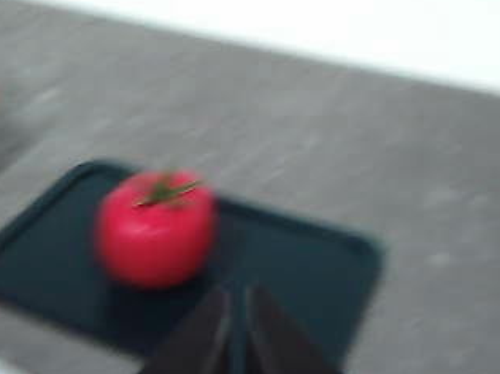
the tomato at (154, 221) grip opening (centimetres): 7.6
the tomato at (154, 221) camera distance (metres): 0.451
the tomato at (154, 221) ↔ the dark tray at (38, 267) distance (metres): 0.110
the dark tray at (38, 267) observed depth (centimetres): 50.5
